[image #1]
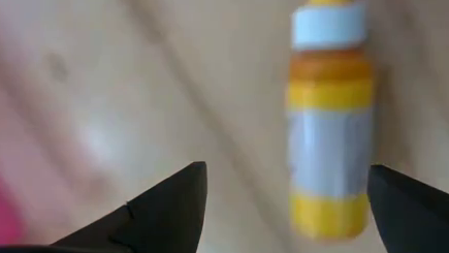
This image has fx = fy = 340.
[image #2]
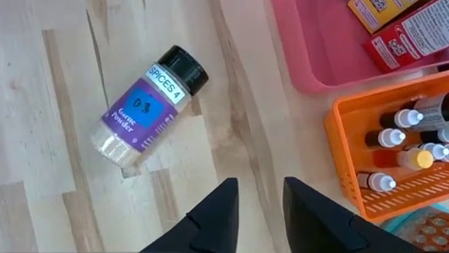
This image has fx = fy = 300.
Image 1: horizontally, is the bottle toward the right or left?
Right.
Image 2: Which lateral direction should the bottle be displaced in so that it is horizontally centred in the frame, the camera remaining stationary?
Right.
